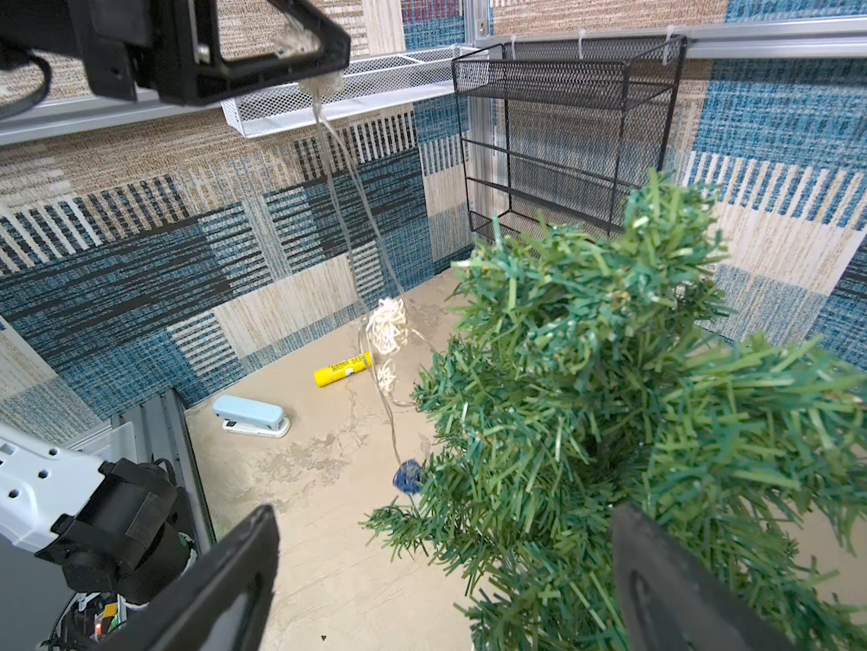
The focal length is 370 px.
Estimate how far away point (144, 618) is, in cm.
6.1
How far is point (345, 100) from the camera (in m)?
0.576
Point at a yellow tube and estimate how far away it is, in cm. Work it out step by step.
Pixel: (349, 367)
Edge pixels: (315, 380), (370, 358)
Size in pixels = √((370 - 315)² + (380 - 358)²) = 59 px
Actual size ≈ 9.6 cm
Distance from the camera = focal length · actual size / size in pixels = 370 · 9.6 / 59 = 60.2 cm
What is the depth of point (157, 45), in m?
0.140
